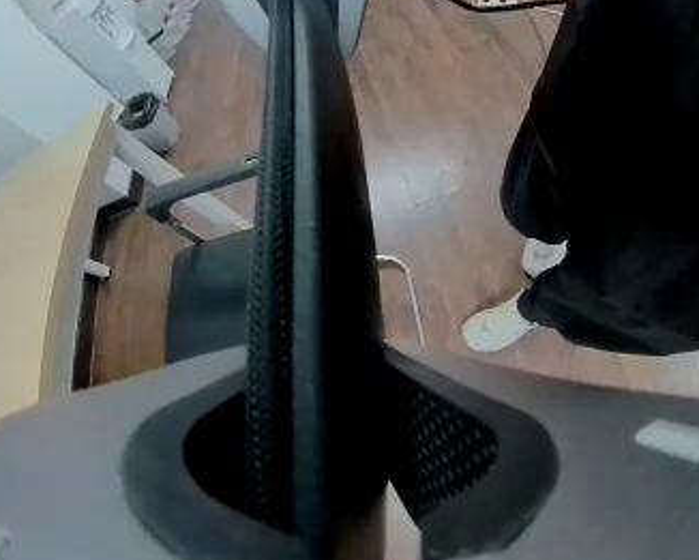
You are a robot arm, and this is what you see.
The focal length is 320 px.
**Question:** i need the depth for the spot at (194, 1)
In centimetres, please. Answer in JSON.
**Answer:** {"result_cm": 211.2}

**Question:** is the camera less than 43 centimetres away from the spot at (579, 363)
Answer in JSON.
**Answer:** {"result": false}

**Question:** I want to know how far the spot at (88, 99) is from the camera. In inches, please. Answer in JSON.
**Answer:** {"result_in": 49.0}

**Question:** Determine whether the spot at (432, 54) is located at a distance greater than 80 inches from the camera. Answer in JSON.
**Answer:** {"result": false}

